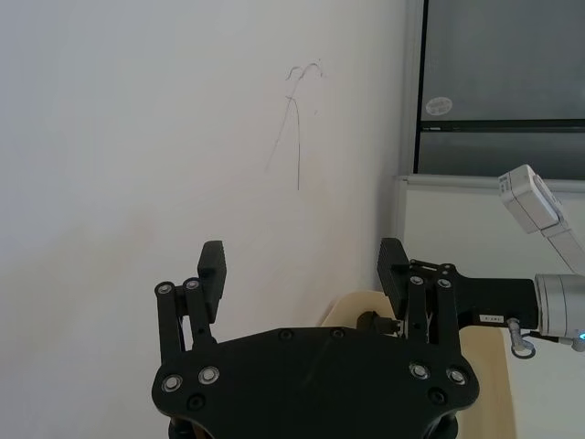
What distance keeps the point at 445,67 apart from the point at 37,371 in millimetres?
1358

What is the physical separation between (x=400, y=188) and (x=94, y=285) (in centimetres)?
82.3

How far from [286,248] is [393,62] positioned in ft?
2.62

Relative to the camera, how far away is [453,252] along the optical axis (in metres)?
0.90

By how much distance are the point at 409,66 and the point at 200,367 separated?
128.6 centimetres

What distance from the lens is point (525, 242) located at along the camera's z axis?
0.84 m

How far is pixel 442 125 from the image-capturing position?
4.113 feet

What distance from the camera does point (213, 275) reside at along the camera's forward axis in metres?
0.17

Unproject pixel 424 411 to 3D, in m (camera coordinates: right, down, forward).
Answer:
(0.036, 0.052, 0.097)

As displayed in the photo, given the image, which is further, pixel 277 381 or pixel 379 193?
pixel 379 193

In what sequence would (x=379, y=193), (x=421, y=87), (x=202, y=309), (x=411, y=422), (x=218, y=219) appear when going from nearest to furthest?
(x=411, y=422), (x=202, y=309), (x=218, y=219), (x=379, y=193), (x=421, y=87)

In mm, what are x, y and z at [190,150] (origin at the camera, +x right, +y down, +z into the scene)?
(-77, -53, 273)

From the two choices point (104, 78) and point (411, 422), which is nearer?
point (411, 422)

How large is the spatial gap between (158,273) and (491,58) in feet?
4.23

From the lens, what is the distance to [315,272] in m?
0.57

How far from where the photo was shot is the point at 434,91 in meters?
1.25

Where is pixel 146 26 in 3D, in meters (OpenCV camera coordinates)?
(-0.091, -0.121, 0.223)

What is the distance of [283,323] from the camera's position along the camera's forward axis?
1.552ft

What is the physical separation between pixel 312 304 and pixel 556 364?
1.979 ft

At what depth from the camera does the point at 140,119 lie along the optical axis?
0.743 feet

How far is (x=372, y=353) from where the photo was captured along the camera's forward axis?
11.4cm

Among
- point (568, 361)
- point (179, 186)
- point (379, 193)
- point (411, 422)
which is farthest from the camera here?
point (379, 193)

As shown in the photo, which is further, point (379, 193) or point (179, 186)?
point (379, 193)
